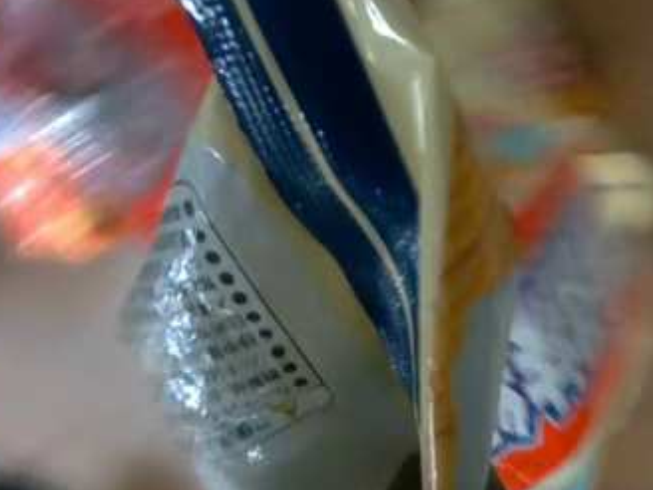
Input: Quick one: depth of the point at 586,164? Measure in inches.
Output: Approx. 7.2 inches.
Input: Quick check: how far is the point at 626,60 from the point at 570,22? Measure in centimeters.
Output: Approx. 1.9 centimeters.
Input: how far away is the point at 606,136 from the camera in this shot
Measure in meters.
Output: Approx. 0.183 meters.
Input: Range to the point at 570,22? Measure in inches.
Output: Approx. 6.9 inches.
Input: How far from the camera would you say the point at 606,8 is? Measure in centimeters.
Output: Approx. 16.9 centimeters.
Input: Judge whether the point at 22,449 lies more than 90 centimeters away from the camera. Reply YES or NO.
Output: NO.
